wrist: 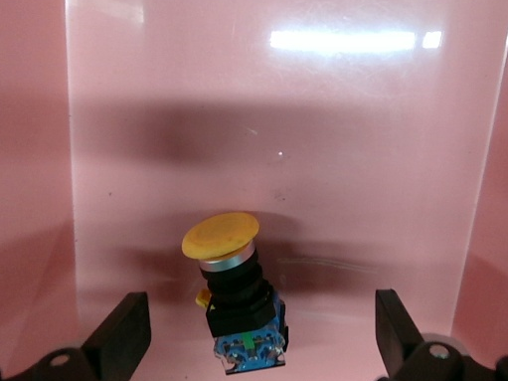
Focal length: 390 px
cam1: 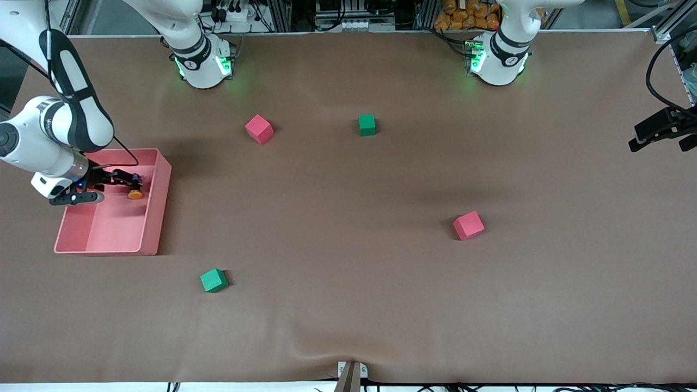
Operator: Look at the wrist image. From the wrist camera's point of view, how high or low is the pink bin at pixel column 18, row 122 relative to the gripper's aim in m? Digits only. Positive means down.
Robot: -0.08
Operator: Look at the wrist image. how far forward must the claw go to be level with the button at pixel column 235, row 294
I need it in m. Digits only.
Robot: 0.03
